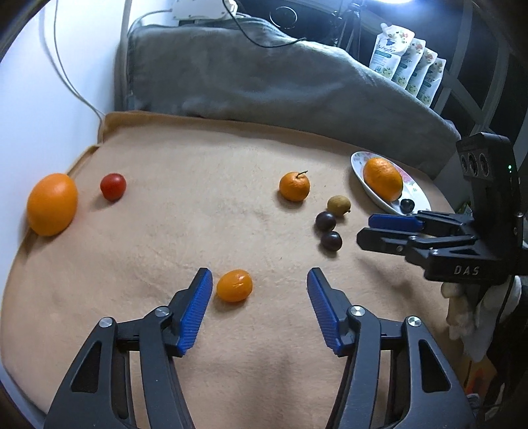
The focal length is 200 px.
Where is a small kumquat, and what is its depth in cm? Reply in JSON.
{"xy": [234, 285], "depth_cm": 14.3}
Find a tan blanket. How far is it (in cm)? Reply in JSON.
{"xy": [198, 224], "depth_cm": 19.6}
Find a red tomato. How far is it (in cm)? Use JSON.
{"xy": [113, 186], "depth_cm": 18.1}
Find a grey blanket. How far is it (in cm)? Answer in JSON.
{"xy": [264, 76], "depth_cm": 27.4}
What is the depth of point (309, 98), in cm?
29.7
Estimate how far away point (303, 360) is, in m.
0.126
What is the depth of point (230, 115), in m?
0.319
